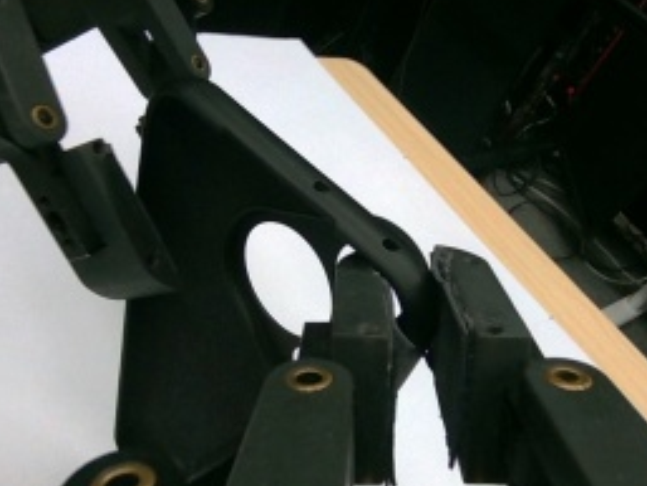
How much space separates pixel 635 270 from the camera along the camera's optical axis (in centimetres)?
178.3

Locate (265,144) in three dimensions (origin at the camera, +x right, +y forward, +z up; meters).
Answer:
(-0.012, 0.117, 0.021)

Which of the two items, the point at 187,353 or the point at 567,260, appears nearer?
the point at 187,353

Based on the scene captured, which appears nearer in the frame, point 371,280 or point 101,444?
point 371,280

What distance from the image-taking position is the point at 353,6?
59.63 inches

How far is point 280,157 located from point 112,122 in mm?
333

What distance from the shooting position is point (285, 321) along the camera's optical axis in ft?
1.102

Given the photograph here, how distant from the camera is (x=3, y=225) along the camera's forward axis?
0.316 meters

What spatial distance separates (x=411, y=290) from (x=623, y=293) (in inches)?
72.11

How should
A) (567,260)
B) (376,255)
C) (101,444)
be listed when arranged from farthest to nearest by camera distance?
1. (567,260)
2. (101,444)
3. (376,255)

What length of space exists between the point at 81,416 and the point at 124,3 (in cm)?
18.9

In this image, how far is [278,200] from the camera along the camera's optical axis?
115 mm

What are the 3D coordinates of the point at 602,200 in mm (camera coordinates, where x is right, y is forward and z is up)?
(873, 1651, 134)

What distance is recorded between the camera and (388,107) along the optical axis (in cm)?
62.8

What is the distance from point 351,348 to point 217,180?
0.063 metres

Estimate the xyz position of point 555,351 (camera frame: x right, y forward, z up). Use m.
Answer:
(0.174, 0.397, -0.081)

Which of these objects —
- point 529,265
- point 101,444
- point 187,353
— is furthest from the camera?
point 529,265

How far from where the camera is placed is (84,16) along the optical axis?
0.153m

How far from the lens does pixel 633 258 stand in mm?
1841

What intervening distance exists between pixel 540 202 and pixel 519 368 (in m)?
1.970

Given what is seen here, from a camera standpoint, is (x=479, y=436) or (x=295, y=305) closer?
(x=479, y=436)

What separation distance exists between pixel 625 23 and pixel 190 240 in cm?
110.0

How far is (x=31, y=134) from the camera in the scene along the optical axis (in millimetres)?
111
